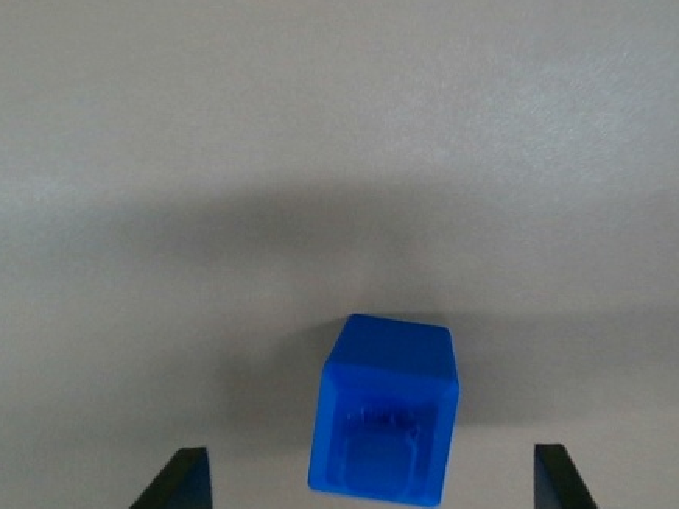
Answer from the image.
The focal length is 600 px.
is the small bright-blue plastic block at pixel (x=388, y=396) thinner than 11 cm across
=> yes
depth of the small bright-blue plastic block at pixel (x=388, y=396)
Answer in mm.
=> It's roughly 199 mm from the lens.
